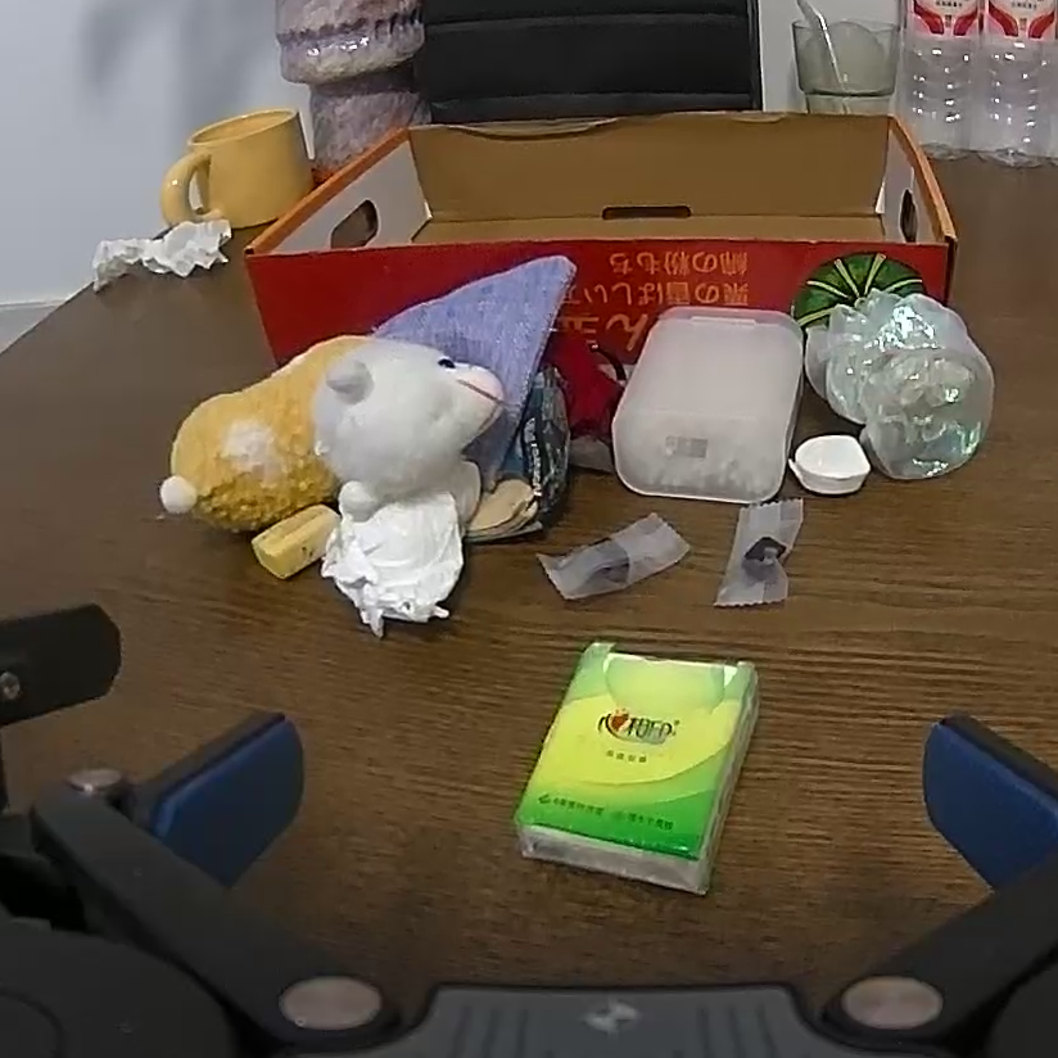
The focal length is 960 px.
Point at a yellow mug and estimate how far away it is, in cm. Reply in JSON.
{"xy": [253, 171], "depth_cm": 68.0}
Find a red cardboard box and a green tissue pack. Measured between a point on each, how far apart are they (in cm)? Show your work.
Red cardboard box: at (667, 211), depth ~ 61.8 cm
Green tissue pack: at (631, 785), depth ~ 23.6 cm
Difference in the image plane ~ 26.7 cm
Depth difference = 61.8 - 23.6 = 38.2 cm
Total distance = sqrt(difference in the image plane**2 + depth difference**2) = sqrt(26.7**2 + 38.2**2) = 46.6 cm
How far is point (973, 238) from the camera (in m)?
0.572
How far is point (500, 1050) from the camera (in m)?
0.051
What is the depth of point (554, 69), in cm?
68.1
